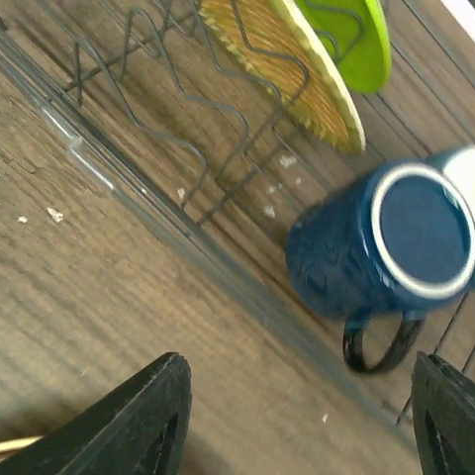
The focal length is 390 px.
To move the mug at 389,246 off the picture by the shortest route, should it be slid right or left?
right

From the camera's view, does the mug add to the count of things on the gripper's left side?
no

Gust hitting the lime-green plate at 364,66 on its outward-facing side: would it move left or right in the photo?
left

